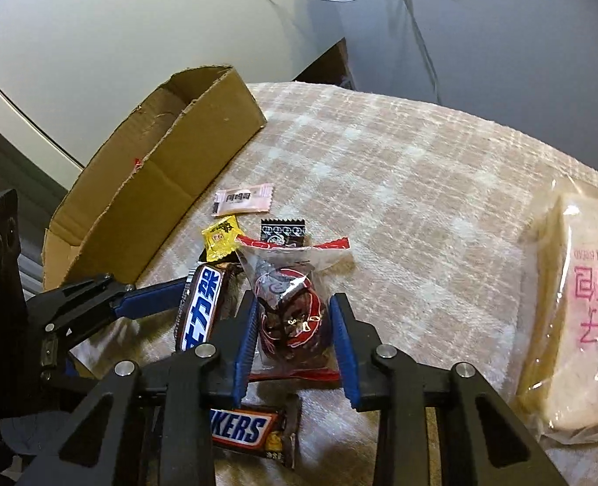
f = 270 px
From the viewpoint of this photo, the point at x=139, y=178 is 16.1 cm away.
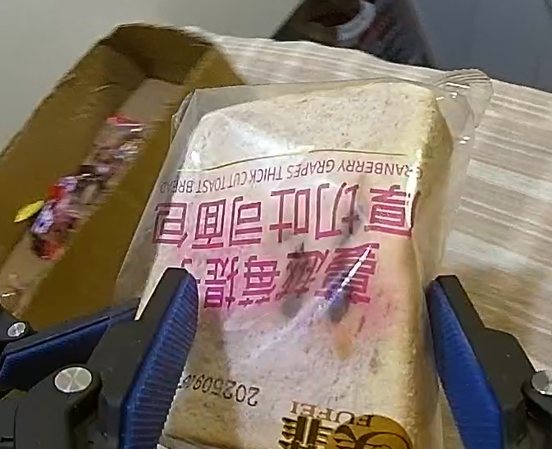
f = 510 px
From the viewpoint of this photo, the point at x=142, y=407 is 7.9 cm away.
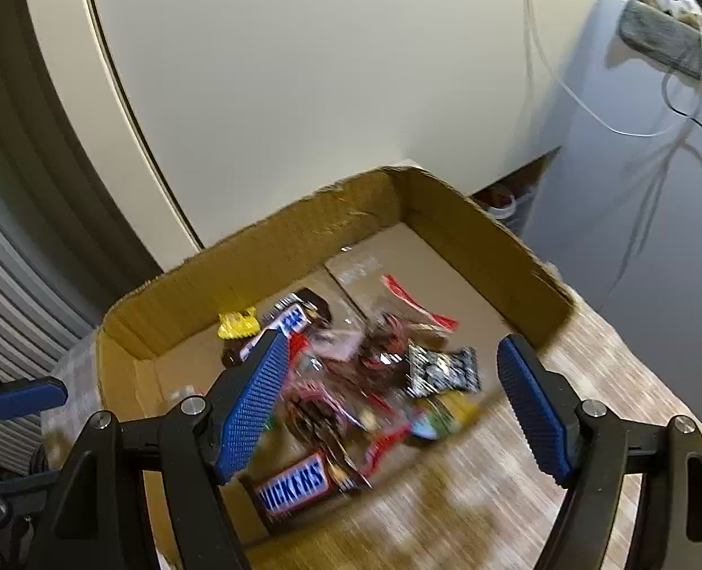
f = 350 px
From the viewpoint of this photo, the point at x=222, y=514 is 5.1 cm away.
